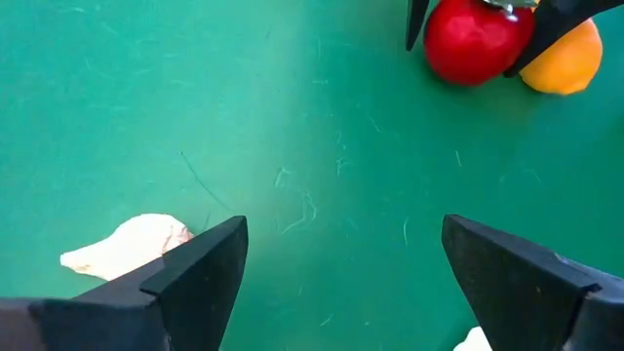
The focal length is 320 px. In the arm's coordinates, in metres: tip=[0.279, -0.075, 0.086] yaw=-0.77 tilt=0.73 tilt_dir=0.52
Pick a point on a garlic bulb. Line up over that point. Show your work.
Garlic bulb: pixel (128, 247)
Spot straight below the gripper: (295, 259)
Gap right in the image ≈ -0.086 m
Gap up in the image ≈ 0.000 m
Image right, in the arm's axes = (cos(yaw), sin(yaw)) = (cos(-0.77), sin(-0.77)) = (0.718, -0.696)
Image up, in the arm's axes = (-sin(yaw), cos(yaw)) = (0.696, 0.718)
Move = gap right * image right + gap up * image up = -0.086 * (0.718, -0.696) + 0.000 * (0.696, 0.718) = (-0.062, 0.060) m
Goal = tip + move = (0.279, -0.075) + (-0.062, 0.060) = (0.217, -0.015) m
Distance to move = sqrt((-0.062)^2 + 0.060^2) = 0.086 m
Lined up to begin with (within 0.02 m)? 0.086 >= 0.02, so no
